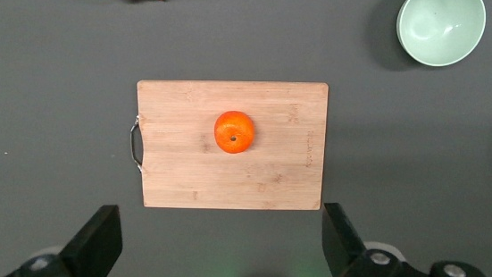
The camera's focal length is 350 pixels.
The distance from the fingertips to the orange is 39.0 cm.
